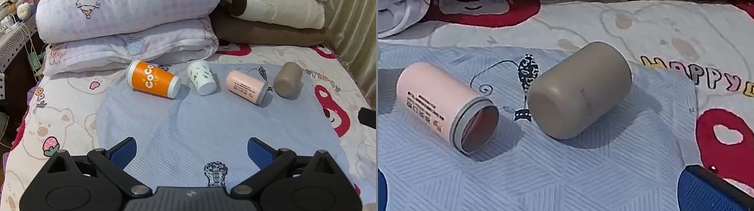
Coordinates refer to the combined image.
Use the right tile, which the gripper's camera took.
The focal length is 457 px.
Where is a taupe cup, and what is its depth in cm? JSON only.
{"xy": [579, 90], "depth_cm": 46.6}
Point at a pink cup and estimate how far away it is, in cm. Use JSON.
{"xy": [446, 100], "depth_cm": 45.8}
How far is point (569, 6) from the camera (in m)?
0.736
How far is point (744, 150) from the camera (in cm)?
52.8
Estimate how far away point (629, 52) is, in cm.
65.5
